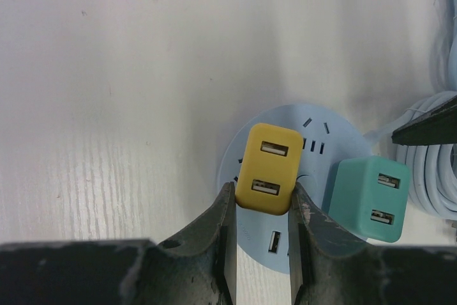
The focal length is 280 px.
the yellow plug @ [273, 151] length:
0.04 m.
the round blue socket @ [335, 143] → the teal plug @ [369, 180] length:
0.05 m.
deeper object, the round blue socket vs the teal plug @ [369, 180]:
The round blue socket.
